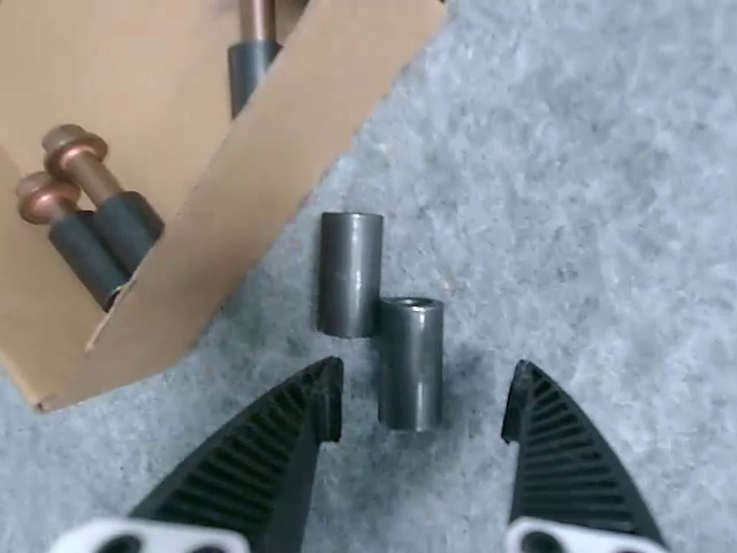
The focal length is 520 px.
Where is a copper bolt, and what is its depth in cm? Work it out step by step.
Location: (75, 150)
Edges: (45, 134), (121, 187)
Apparent span = sqrt((121 - 45)^2 + (187 - 134)^2) = 93 px
Real span: about 3.3 cm
Distance from the camera = focal length * real span / apparent span = 520 * 3.3 / 93 = 18.5 cm
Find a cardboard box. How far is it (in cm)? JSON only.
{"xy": [134, 72], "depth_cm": 19.3}
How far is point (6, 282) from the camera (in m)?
0.16
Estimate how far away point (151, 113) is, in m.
0.19
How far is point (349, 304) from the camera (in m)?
0.15
